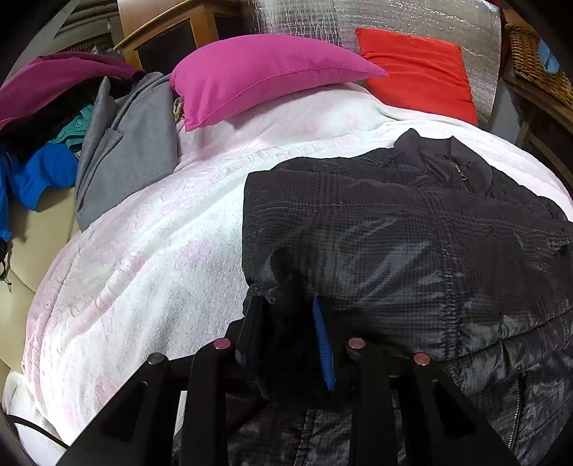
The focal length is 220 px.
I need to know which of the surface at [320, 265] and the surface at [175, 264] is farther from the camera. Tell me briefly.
The surface at [175, 264], by depth.
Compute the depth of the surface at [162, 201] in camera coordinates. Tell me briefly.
Around 29.4 centimetres.
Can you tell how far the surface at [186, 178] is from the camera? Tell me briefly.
33.0 centimetres, roughly.
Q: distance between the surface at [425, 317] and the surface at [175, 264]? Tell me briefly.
About 21.5 centimetres, straight-line.
